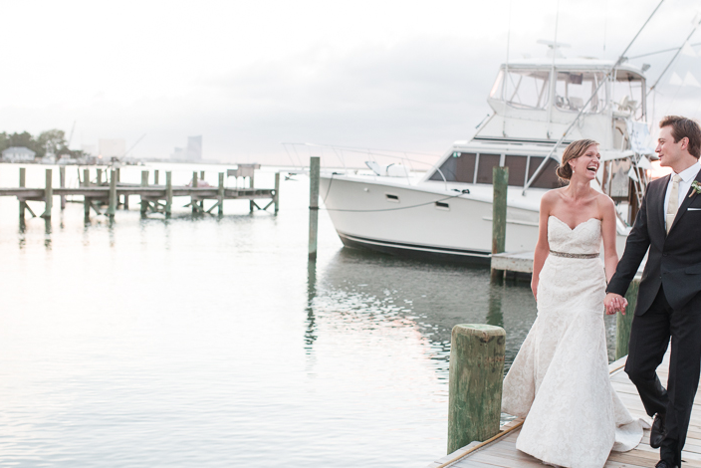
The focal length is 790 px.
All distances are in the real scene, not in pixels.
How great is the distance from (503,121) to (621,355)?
13.7 meters

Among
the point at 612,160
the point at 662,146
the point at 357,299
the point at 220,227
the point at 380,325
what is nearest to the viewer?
the point at 662,146

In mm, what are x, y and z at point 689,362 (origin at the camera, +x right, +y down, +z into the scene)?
(1596, 607, 3692)

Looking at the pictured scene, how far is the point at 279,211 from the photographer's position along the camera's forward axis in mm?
49684

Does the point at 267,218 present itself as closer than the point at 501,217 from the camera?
No

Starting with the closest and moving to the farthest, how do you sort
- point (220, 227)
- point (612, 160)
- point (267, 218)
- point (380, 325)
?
point (380, 325), point (612, 160), point (220, 227), point (267, 218)

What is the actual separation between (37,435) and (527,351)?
4.61m

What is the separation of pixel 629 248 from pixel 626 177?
55.9 ft

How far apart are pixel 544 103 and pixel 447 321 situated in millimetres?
9248

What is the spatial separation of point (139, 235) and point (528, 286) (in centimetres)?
1515

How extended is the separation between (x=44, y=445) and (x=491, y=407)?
412 cm

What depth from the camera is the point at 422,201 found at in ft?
66.8

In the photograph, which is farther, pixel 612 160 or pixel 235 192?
pixel 235 192

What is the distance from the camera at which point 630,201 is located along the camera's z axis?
20.4 meters

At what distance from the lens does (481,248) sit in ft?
65.8

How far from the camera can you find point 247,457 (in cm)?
652

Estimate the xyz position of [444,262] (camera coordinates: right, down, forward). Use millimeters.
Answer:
(2481, 751, 20838)

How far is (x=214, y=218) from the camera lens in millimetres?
38824

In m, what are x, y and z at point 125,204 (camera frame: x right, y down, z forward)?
(-11.88, -1.54, 42.16)

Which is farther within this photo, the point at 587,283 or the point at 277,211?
the point at 277,211

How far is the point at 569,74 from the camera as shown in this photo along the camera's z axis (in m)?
20.3

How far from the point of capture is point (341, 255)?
23280mm

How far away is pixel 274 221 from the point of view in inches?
1542
